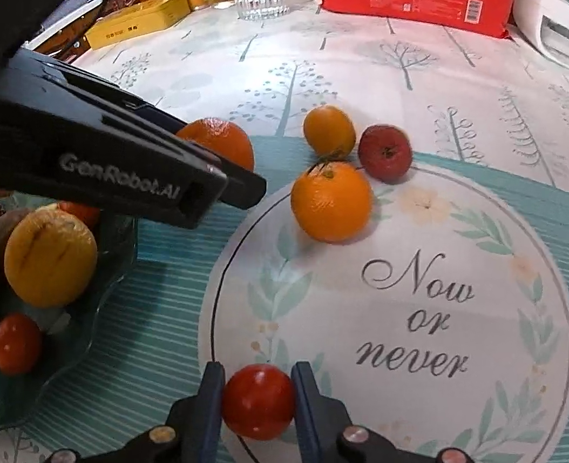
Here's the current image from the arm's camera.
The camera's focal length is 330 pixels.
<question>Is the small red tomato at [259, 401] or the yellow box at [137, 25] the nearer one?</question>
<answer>the small red tomato</answer>
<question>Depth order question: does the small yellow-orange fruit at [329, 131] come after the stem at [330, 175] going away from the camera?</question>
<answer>yes</answer>
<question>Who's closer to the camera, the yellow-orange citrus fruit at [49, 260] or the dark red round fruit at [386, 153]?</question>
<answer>the yellow-orange citrus fruit</answer>
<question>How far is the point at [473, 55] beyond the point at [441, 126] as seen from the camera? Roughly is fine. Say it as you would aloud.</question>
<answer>nine centimetres</answer>
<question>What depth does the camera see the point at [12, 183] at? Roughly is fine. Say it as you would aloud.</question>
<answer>five centimetres</answer>
